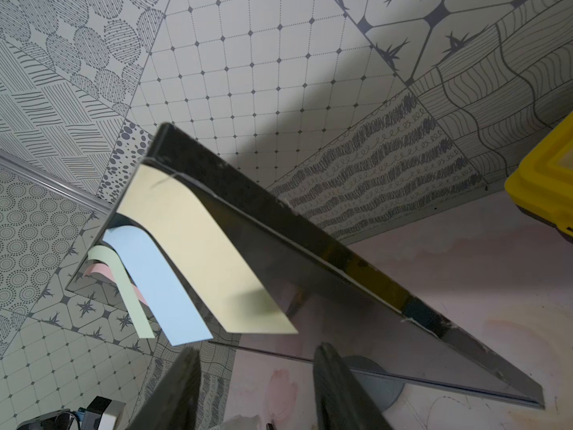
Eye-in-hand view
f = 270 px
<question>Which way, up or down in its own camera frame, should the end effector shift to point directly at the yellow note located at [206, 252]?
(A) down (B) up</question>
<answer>B</answer>
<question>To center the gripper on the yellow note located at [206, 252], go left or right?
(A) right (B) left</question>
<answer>B</answer>
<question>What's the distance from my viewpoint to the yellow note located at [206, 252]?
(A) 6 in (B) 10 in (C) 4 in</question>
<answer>C</answer>
